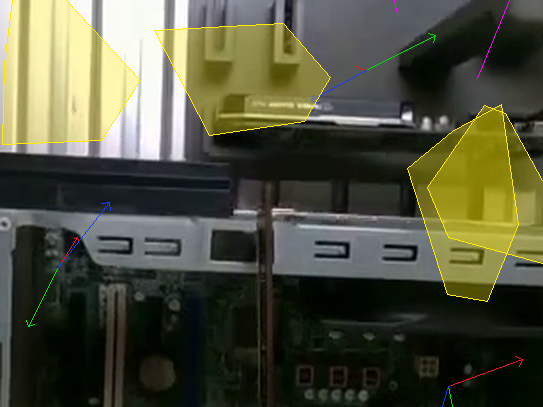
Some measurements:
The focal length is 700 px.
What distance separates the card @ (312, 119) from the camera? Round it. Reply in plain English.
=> Estimated at 31 centimeters.
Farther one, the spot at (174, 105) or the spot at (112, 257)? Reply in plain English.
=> The spot at (174, 105) is further.
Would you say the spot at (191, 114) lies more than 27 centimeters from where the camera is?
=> Yes
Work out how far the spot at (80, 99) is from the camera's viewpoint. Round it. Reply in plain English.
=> I'd say 38 centimeters.
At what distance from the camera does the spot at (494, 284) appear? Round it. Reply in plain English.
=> Depth: 23 centimeters.
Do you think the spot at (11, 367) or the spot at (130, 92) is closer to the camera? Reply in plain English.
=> Should be the spot at (11, 367).
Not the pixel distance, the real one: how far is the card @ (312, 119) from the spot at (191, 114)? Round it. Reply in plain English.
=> Roughly 9 centimeters in a straight line.
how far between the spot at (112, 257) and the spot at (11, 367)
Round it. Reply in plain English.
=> I get 5 centimeters.
